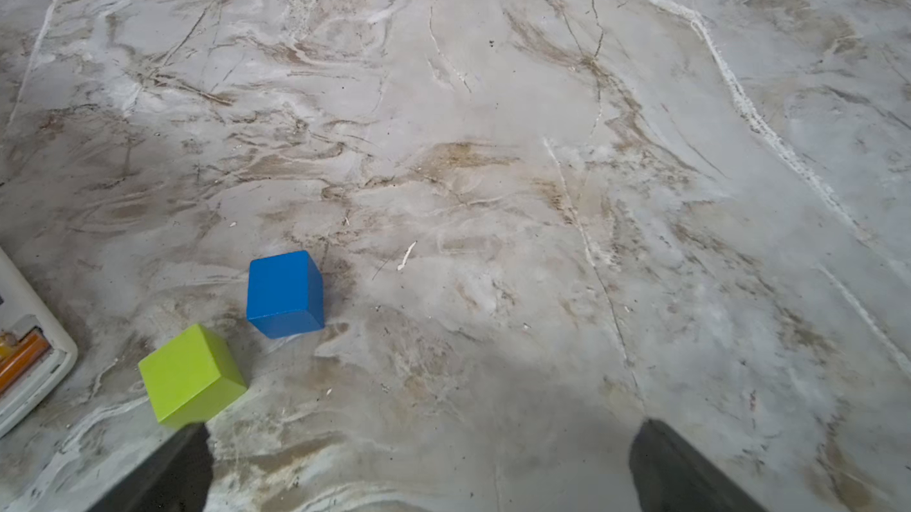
Prompt: Hit the green cube seen at (191,376) sideways toward the farthest side edge of the frame. Which way is that, right or left?
Response: right

Prompt: If I poke the green cube seen at (191,376) on its left side, will it slide toward the centre of the photo?
Response: yes

Prompt: In the camera image, which side of the solid blue cube seen at (285,277), right or left, is the one farther from the gripper?
Response: left

Prompt: Cropping away the lower part of the picture bit by bit, which of the solid blue cube seen at (285,277) or the green cube seen at (191,376) is the last to remain?
Response: the solid blue cube

